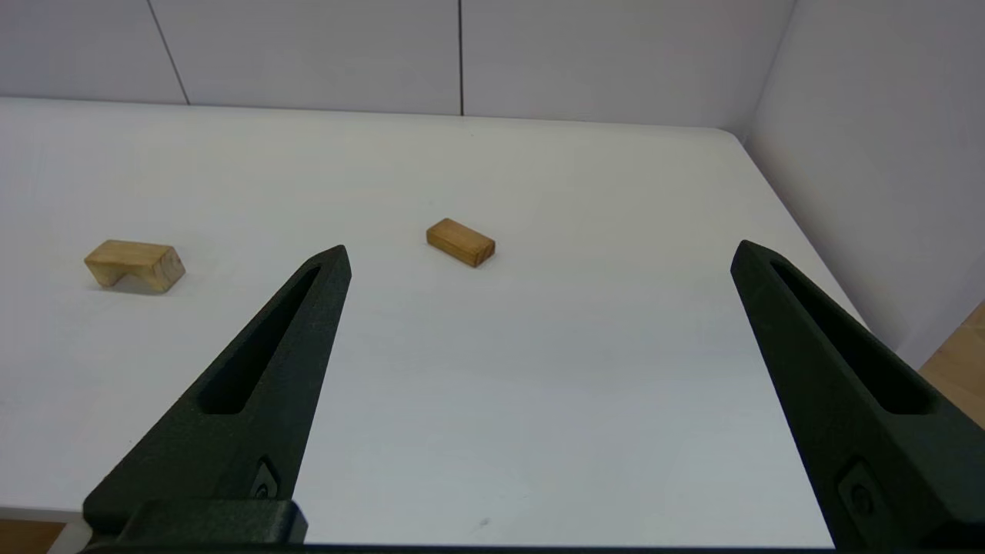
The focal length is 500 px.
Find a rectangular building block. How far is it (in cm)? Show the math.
Position in the image: (145, 260)
Edge pixels: (84, 260), (184, 270)
Span in the image = sqrt((184 - 84)**2 + (270 - 260)**2) = 100 px
Physical span ~ 7.6 cm
Depth = focal length * physical span / span in the image = 500 * 7.6 / 100 = 38.0 cm
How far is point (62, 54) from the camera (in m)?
0.64
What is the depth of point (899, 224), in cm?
40.2
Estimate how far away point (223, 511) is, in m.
0.06
